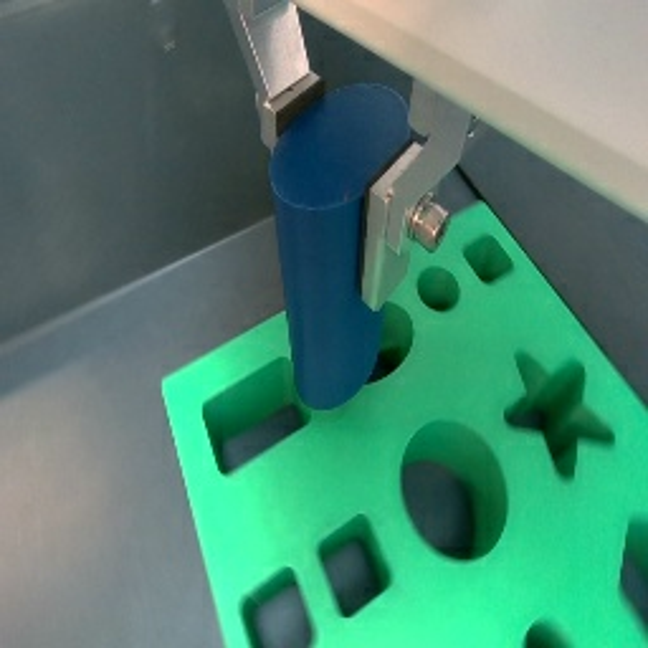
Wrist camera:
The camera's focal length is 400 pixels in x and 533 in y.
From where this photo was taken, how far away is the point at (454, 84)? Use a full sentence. In camera coordinates, the point at (454, 84) has a depth of 7.5 cm.
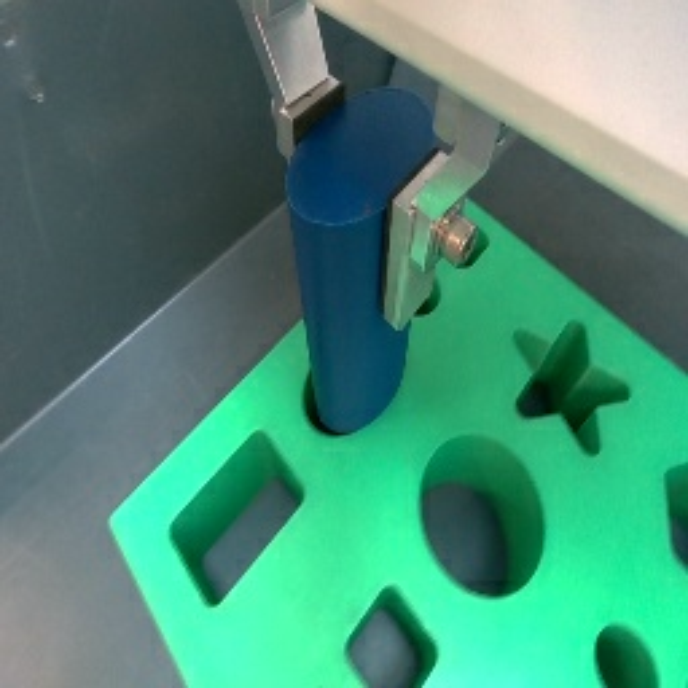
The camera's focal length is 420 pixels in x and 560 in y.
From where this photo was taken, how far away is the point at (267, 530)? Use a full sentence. In camera coordinates, the point at (267, 530) has a depth of 22.4 cm.
